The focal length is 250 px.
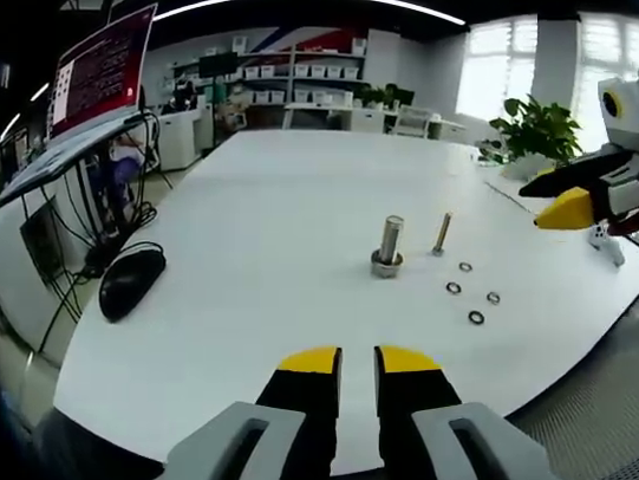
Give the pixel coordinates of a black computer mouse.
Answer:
(125, 280)

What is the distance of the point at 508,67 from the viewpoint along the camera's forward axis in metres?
1.98

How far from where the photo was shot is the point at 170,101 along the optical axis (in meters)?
3.41

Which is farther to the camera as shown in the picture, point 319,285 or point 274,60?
point 274,60

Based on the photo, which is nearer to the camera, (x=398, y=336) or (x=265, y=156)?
(x=398, y=336)

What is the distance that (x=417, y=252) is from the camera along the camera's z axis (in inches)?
12.33

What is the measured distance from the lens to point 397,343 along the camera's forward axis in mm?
200

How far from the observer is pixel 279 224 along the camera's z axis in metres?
0.37

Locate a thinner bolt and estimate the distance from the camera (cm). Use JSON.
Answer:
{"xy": [442, 233], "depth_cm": 29.6}

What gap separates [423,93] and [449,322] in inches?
225.02

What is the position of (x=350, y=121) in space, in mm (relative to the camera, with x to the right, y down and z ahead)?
(344, -1453, 2796)

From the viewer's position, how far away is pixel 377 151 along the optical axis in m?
0.77

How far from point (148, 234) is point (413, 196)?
19.41 inches

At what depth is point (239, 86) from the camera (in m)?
4.21

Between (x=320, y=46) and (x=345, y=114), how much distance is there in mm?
2674

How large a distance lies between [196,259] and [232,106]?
423.6 cm

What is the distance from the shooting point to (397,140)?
989mm

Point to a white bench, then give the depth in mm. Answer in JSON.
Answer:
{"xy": [255, 245], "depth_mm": 322}

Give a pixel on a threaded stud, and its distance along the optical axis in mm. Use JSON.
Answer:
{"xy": [388, 242], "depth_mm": 259}

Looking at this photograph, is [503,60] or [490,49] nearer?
[503,60]

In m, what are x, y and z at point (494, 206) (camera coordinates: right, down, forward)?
(0.393, -0.076, 0.460)
